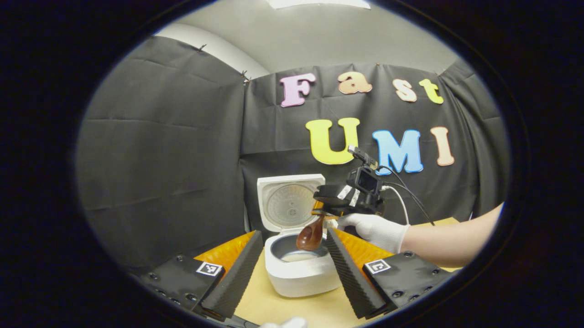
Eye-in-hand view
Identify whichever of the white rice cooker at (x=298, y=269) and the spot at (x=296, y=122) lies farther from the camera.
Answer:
spot at (x=296, y=122)
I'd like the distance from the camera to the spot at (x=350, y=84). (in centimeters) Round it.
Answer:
91
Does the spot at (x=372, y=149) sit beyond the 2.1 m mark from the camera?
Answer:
No
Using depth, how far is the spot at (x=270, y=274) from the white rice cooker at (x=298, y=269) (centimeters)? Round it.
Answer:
8
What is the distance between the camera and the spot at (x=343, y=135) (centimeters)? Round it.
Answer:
93
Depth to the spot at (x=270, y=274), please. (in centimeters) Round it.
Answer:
28
